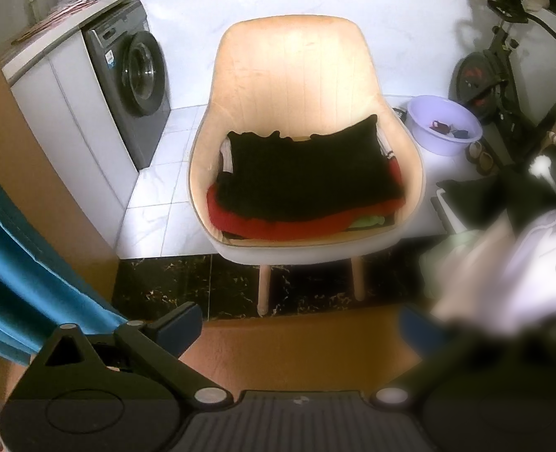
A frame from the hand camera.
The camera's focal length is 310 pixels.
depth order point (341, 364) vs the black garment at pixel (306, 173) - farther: point (341, 364)
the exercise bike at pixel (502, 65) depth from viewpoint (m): 1.256
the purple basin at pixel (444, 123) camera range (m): 1.685
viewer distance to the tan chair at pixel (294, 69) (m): 0.771
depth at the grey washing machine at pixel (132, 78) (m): 1.306
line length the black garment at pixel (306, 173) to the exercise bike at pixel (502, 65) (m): 1.578
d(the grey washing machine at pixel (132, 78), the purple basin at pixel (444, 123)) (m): 1.843
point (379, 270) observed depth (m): 1.131
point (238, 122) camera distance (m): 0.816
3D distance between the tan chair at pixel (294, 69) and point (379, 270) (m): 0.784
